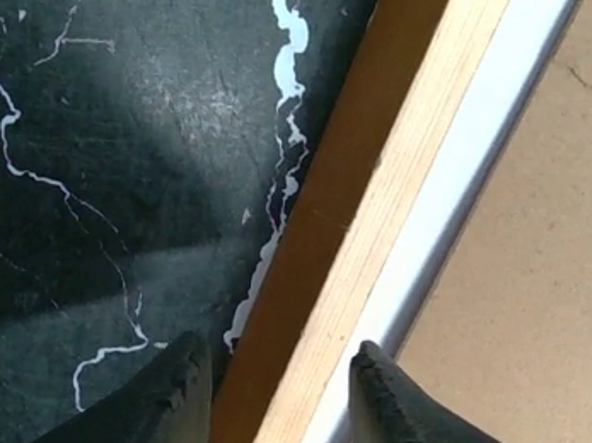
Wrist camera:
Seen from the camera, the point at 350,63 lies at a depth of 15.9 centimeters.
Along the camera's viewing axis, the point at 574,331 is 21.2 centimeters out.
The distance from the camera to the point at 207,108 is 14.7 centimeters.
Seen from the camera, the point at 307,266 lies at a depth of 16.3 centimeters.
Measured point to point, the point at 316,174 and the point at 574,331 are 9.8 centimeters apart.
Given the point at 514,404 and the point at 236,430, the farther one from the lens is the point at 514,404.
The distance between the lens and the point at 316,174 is 16.5 centimeters.
